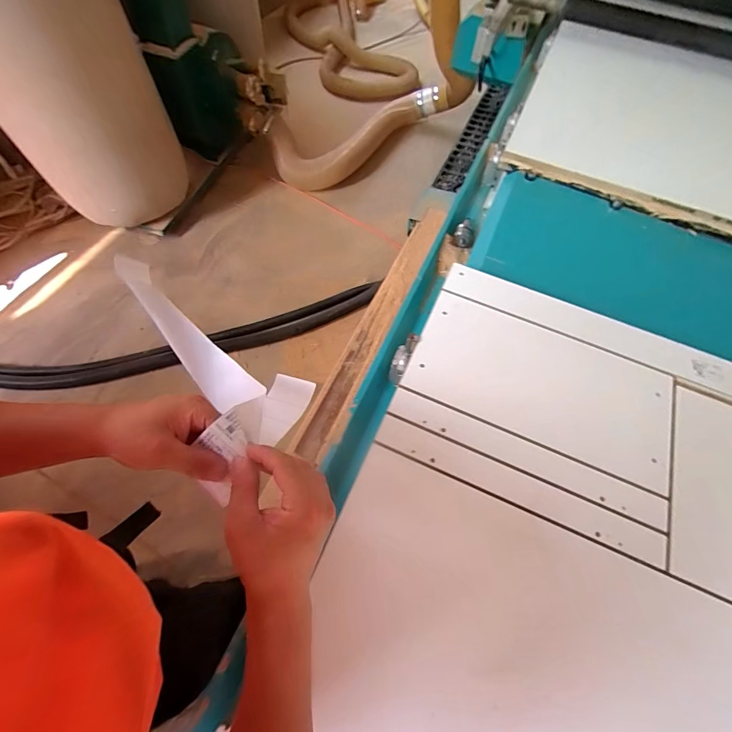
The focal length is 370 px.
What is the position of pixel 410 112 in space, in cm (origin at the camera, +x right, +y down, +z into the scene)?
(27.8, -158.7, 231.9)

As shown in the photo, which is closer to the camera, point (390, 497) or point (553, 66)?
point (390, 497)

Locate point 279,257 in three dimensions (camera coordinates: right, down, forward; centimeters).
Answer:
(-44.3, -55.7, 189.4)

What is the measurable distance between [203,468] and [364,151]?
7.562 ft

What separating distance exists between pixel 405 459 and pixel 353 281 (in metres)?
1.364

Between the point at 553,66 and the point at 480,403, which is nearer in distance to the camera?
the point at 480,403

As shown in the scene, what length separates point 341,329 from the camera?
170.6 centimetres

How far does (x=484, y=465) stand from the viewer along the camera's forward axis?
57.3 centimetres

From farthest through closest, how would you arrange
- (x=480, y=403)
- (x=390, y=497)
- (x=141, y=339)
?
(x=141, y=339)
(x=480, y=403)
(x=390, y=497)

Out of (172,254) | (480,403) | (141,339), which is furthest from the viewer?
(172,254)

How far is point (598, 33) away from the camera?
1.307 m

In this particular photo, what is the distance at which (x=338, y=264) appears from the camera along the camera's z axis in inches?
73.81

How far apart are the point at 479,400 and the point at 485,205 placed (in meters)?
0.756

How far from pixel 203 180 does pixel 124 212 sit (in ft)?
1.513

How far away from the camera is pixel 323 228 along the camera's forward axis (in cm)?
194.6

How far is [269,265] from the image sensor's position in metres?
1.866

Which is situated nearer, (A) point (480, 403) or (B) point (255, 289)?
(A) point (480, 403)

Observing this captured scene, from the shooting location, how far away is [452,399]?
0.625 m

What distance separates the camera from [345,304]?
1.726 meters

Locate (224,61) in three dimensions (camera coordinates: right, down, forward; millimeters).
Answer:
(-647, -1396, 1697)

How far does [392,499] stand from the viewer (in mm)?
519

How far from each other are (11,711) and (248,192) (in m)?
2.255

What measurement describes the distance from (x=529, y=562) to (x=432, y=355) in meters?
0.347
